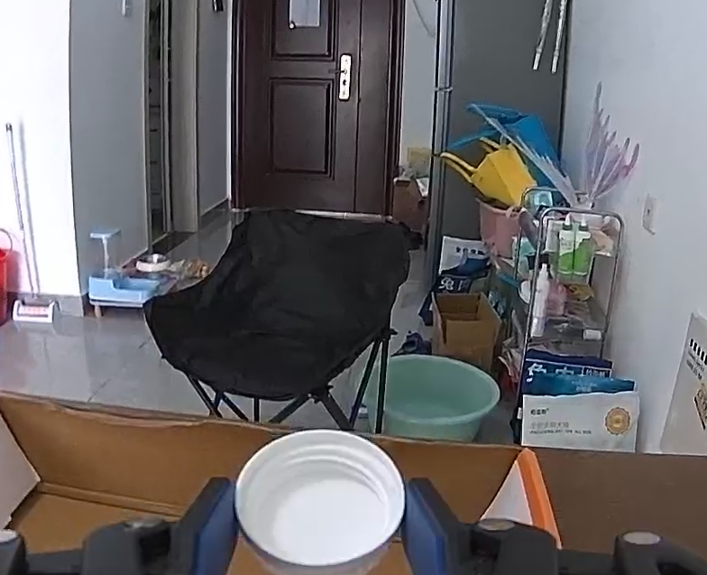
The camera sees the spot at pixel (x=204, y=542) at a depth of ten centimetres.
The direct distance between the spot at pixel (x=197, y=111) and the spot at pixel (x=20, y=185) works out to one hundred fifty-seven centimetres.
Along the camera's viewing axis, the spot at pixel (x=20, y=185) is two hundred forty-six centimetres out.
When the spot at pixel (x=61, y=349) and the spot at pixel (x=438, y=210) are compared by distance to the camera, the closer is the spot at pixel (x=61, y=349).
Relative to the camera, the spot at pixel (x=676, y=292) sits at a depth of one hundred thirty-nine centimetres.
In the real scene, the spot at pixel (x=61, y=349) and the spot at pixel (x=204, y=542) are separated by two hundred fifty-three centimetres, point to point.
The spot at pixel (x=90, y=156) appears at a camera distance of two hundred sixty-five centimetres.
